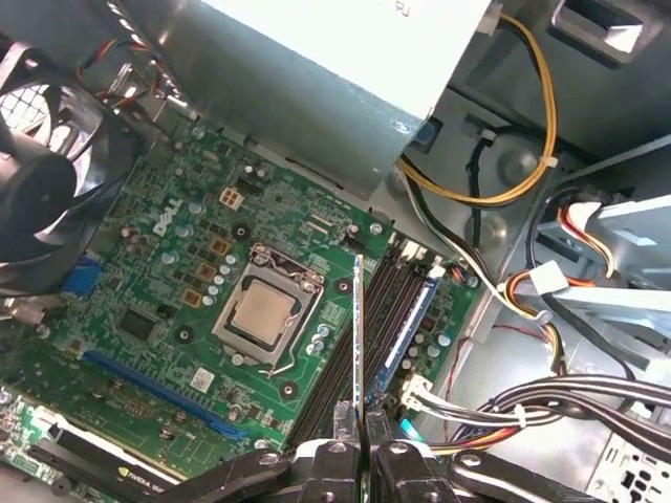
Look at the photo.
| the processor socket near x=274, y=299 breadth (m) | 0.050 |
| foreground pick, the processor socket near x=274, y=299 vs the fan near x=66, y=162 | fan |
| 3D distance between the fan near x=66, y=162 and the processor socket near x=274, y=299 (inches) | 5.3 |
